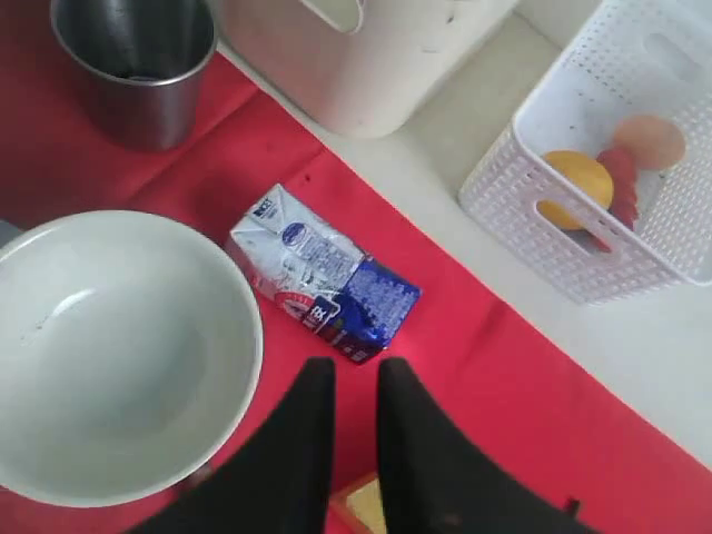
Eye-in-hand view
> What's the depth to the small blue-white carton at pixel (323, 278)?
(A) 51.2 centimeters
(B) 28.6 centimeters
(B) 28.6 centimeters
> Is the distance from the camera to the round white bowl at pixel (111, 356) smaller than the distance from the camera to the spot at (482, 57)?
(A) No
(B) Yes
(B) Yes
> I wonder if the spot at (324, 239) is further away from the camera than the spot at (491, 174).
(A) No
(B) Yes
(A) No
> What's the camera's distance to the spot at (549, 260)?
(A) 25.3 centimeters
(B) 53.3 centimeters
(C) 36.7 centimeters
(C) 36.7 centimeters
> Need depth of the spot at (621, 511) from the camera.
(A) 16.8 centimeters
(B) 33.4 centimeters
(B) 33.4 centimeters
